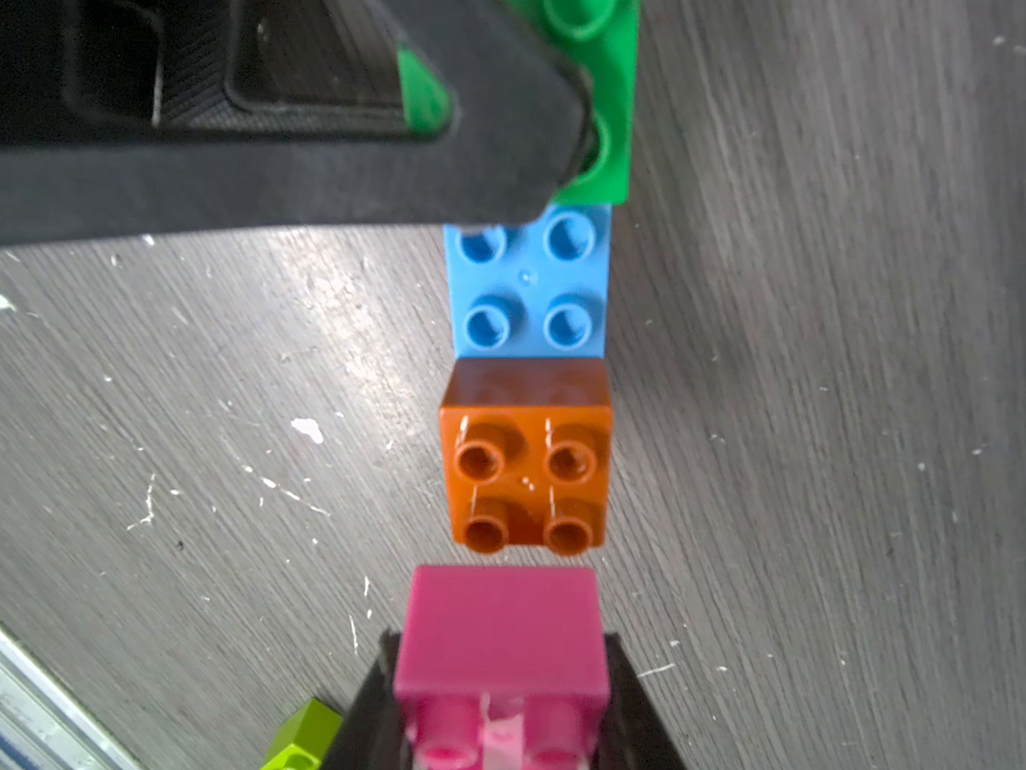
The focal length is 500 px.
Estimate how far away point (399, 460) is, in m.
0.17
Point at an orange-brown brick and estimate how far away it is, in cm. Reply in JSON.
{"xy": [526, 414], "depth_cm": 8.6}
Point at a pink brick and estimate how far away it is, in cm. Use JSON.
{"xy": [501, 673], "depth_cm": 7.1}
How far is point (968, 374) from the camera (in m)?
0.13
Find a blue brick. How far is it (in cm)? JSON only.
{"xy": [526, 273], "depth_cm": 8.9}
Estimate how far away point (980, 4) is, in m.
0.10
